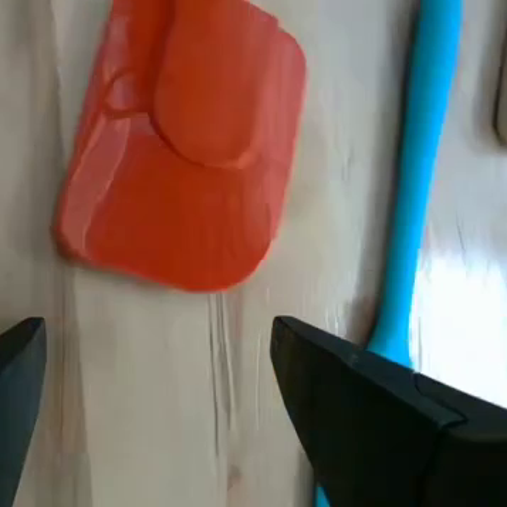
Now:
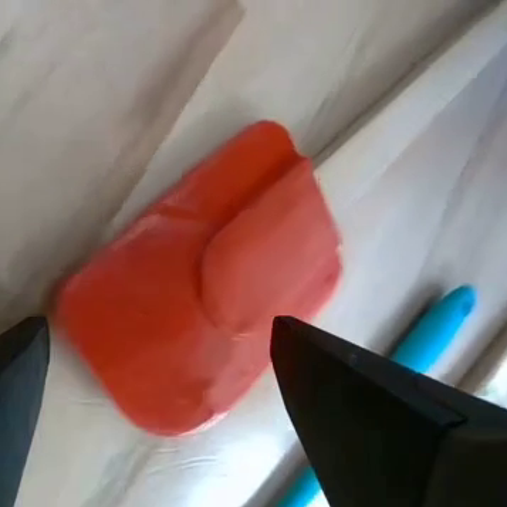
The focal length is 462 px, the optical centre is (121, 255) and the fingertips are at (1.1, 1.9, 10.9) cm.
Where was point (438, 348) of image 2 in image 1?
[446, 84]
